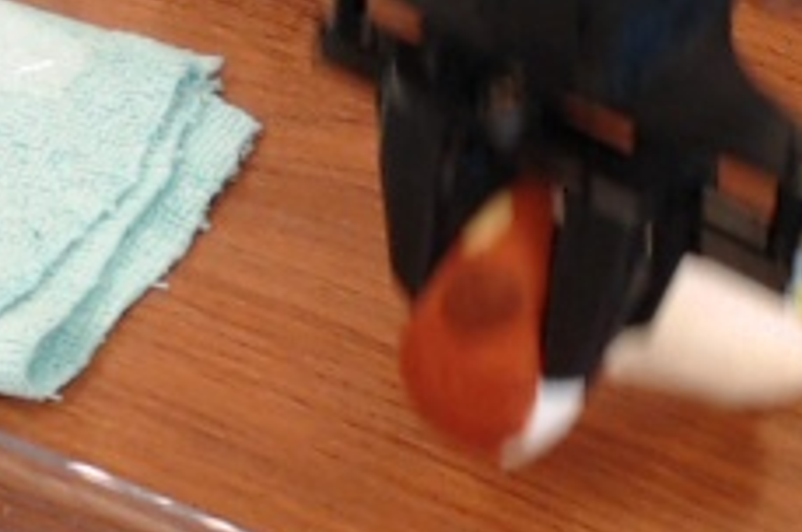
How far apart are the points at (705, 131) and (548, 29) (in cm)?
3.0
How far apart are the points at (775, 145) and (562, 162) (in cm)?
4.2
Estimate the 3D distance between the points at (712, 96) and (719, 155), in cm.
1.3
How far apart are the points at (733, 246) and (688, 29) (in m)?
0.04
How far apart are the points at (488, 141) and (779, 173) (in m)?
0.06
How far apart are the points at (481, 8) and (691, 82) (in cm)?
3.7
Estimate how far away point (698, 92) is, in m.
0.35
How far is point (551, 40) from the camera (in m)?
0.35
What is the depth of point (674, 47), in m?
0.36
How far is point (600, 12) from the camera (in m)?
0.34
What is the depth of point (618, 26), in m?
0.34
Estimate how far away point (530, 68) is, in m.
0.35
